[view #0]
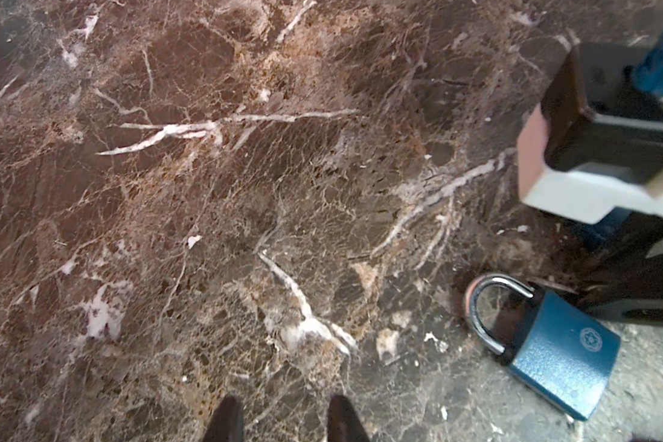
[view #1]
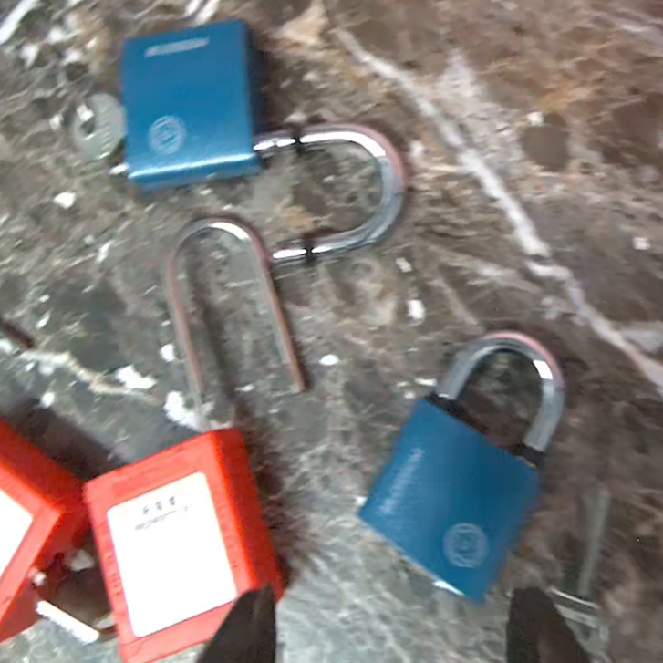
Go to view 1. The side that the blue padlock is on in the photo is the right.
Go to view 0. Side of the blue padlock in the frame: right.
